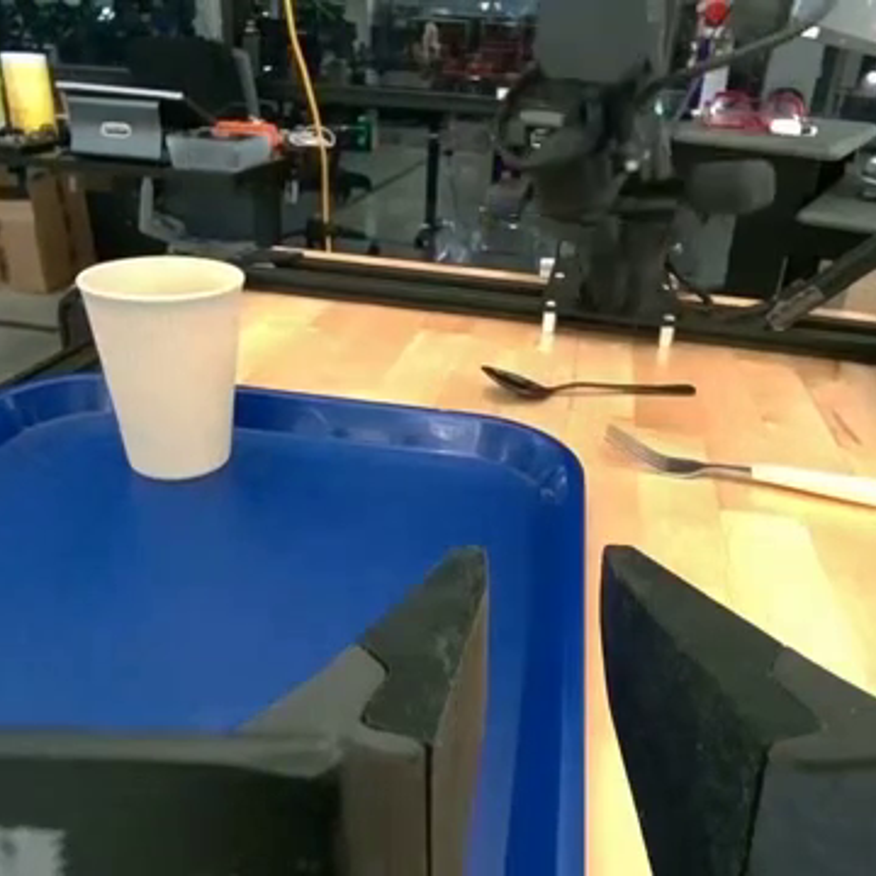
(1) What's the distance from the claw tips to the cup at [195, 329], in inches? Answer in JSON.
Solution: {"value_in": 13.7}
